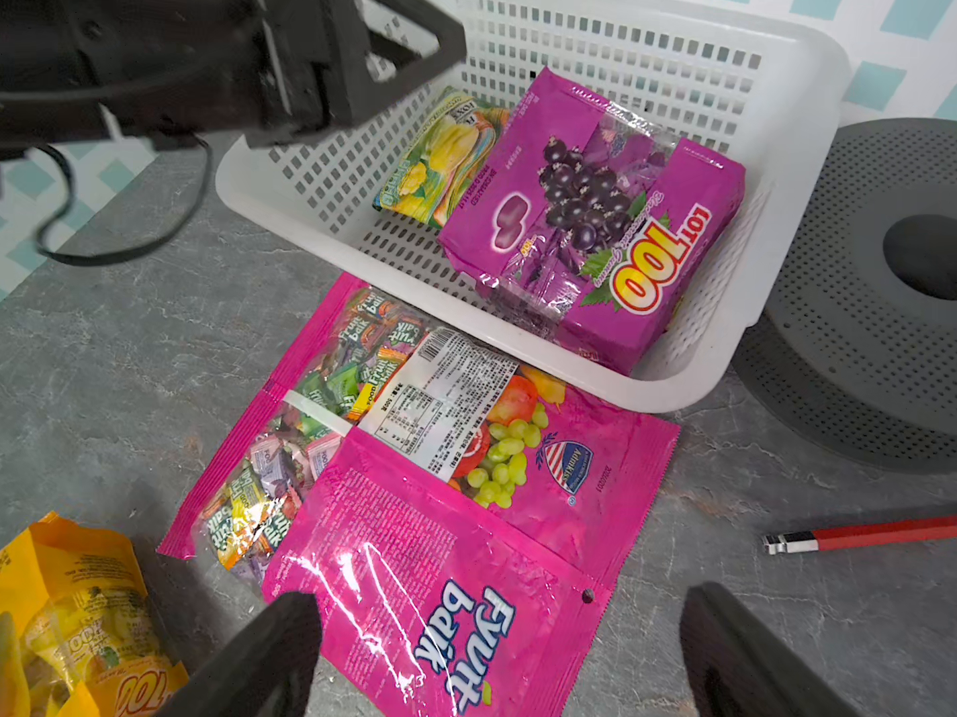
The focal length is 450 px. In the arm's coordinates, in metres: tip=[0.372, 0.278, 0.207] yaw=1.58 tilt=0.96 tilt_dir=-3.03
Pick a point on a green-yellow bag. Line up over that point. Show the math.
Green-yellow bag: at (443, 159)
Spot straight below the gripper: (546, 627)
Error right in the picture ≈ -0.076 m
Error up in the picture ≈ 0.335 m
Picture right, in the arm's axes = (cos(yaw), sin(yaw)) = (cos(1.58), sin(1.58)) = (-0.009, 1.000)
Picture up, in the arm's axes = (-sin(yaw), cos(yaw)) = (-1.000, -0.009)
Move = error right × picture right + error up × picture up = -0.076 × (-0.009, 1.000) + 0.335 × (-1.000, -0.009) = (-0.334, -0.079) m
Goal = tip + move = (0.372, 0.278) + (-0.334, -0.079) = (0.038, 0.199) m
Length of the move = √((-0.334)² + (-0.079)²) = 0.343 m
Lined up to begin with (within 0.02 m)? 0.343 ≥ 0.02, so no
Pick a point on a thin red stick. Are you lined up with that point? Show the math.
Thin red stick: at (911, 528)
Spot straight below the gripper: (546, 627)
Error right in the picture ≈ 0.206 m
Error up in the picture ≈ 0.048 m
Picture right, in the arm's axes = (cos(yaw), sin(yaw)) = (cos(1.58), sin(1.58)) = (-0.009, 1.000)
Picture up, in the arm's axes = (-sin(yaw), cos(yaw)) = (-1.000, -0.009)
Move = error right × picture right + error up × picture up = 0.206 × (-0.009, 1.000) + 0.048 × (-1.000, -0.009) = (-0.050, 0.206) m
Goal = tip + move = (0.372, 0.278) + (-0.050, 0.206) = (0.322, 0.484) m
Length of the move = √((-0.050)² + 0.206²) = 0.212 m
Lined up (within 0.02 m)? 0.212 ≥ 0.02, so no
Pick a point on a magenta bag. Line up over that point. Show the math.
Magenta bag: at (443, 507)
Spot straight below the gripper: (546, 627)
Error right in the picture ≈ -0.057 m
Error up in the picture ≈ 0.059 m
Picture right, in the arm's axes = (cos(yaw), sin(yaw)) = (cos(1.58), sin(1.58)) = (-0.009, 1.000)
Picture up, in the arm's axes = (-sin(yaw), cos(yaw)) = (-1.000, -0.009)
Move = error right × picture right + error up × picture up = -0.057 × (-0.009, 1.000) + 0.059 × (-1.000, -0.009) = (-0.058, -0.058) m
Goal = tip + move = (0.372, 0.278) + (-0.058, -0.058) = (0.314, 0.220) m
Length of the move = √((-0.058)² + (-0.058)²) = 0.082 m
Lined up to begin with (within 0.02 m)? 0.082 ≥ 0.02, so no
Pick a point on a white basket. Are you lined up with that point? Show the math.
White basket: at (827, 82)
Spot straight below the gripper: (546, 627)
Error right in the picture ≈ 0.182 m
Error up in the picture ≈ 0.270 m
Picture right, in the arm's axes = (cos(yaw), sin(yaw)) = (cos(1.58), sin(1.58)) = (-0.009, 1.000)
Picture up, in the arm's axes = (-sin(yaw), cos(yaw)) = (-1.000, -0.009)
Move = error right × picture right + error up × picture up = 0.182 × (-0.009, 1.000) + 0.270 × (-1.000, -0.009) = (-0.272, 0.180) m
Goal = tip + move = (0.372, 0.278) + (-0.272, 0.180) = (0.100, 0.458) m
Length of the move = √((-0.272)² + 0.180²) = 0.326 m
Lined up (within 0.02 m)? 0.326 ≥ 0.02, so no
